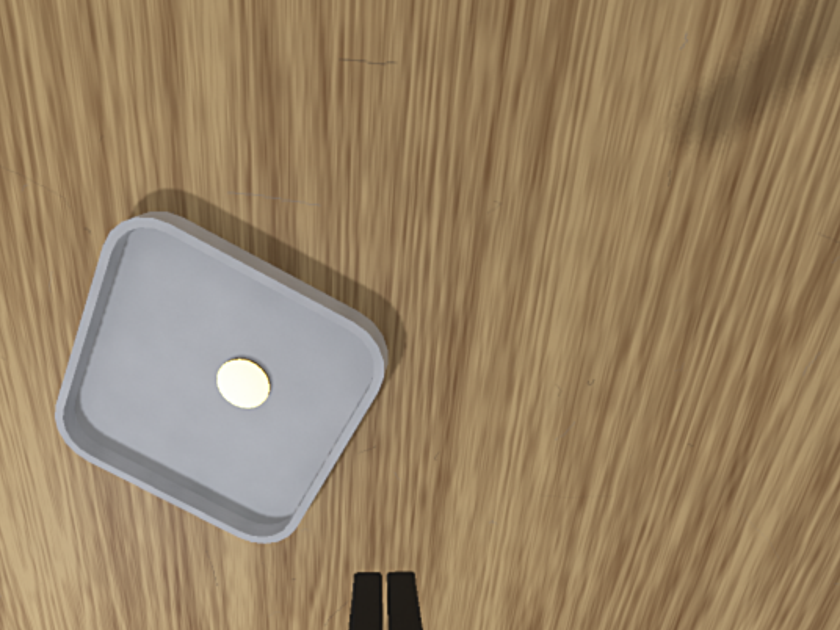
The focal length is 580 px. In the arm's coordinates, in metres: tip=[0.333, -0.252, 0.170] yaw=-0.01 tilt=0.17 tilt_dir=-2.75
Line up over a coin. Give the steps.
Coin: at (243, 383)
Spot straight below the gripper: (423, 367)
Error right in the image ≈ -0.081 m
Error up in the image ≈ -0.010 m
Image right, in the arm's axes = (cos(yaw), sin(yaw)) = (cos(-0.01), sin(-0.01)) = (1.000, -0.010)
Image up, in the arm's axes = (-sin(yaw), cos(yaw)) = (0.010, 1.000)
Move = error right * image right + error up * image up = -0.081 * (1.000, -0.010) + (-0.010) * (0.010, 1.000) = (-0.081, -0.009) m
Target = tip + move = (0.333, -0.252) + (-0.081, -0.009) = (0.252, -0.261) m
Length of the move = sqrt((-0.081)^2 + (-0.009)^2) = 0.081 m
Lined up before the move (within 0.02 m)? 0.081 >= 0.02, so no
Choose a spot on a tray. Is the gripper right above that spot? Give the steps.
Tray: at (174, 358)
Spot straight below the gripper: (423, 367)
Error right in the image ≈ -0.113 m
Error up in the image ≈ 0.000 m
Image right, in the arm's axes = (cos(yaw), sin(yaw)) = (cos(-0.01), sin(-0.01)) = (1.000, -0.010)
Image up, in the arm's axes = (-sin(yaw), cos(yaw)) = (0.010, 1.000)
Move = error right * image right + error up * image up = -0.113 * (1.000, -0.010) + 0.000 * (0.010, 1.000) = (-0.113, 0.001) m
Target = tip + move = (0.333, -0.252) + (-0.113, 0.001) = (0.220, -0.251) m
Length of the move = sqrt((-0.113)^2 + 0.001^2) = 0.113 m
Lined up (within 0.02 m)? 0.113 >= 0.02, so no
